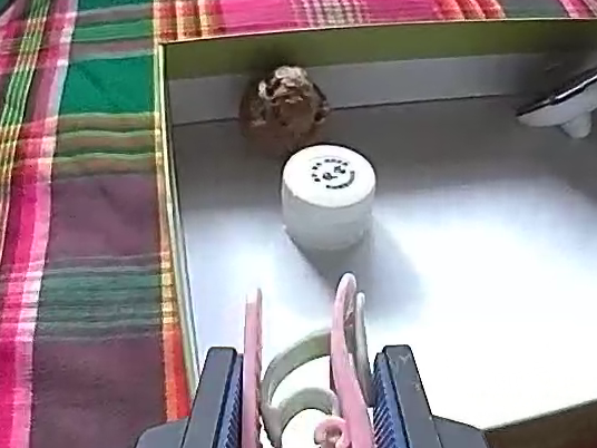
Prompt: Suppose one were moved onto the camera's line of sight to the other, both keeping their distances. Which of the pink plastic clip or the white bottle cap near (329, 182) would be blocked?
Response: The white bottle cap.

Prompt: If the gripper ignored the item closer to the image's top edge, which of the white bottle cap near (329, 182) or the pink plastic clip would it pick?
Response: The pink plastic clip.

